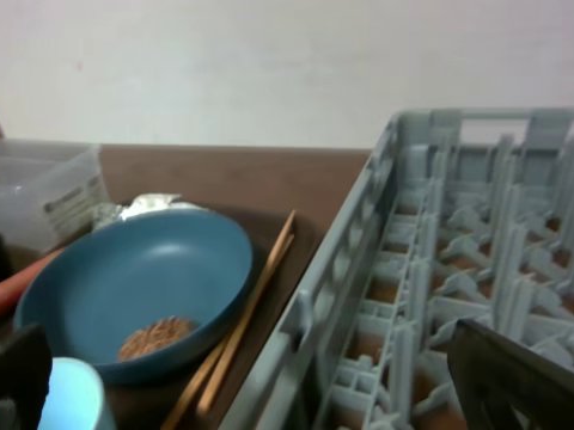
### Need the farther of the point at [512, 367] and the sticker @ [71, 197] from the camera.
the sticker @ [71, 197]

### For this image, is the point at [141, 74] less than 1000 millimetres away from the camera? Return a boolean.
true

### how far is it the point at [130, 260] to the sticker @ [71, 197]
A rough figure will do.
137 millimetres

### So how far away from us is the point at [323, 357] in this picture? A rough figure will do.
243 millimetres

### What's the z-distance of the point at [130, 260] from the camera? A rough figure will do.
400 millimetres

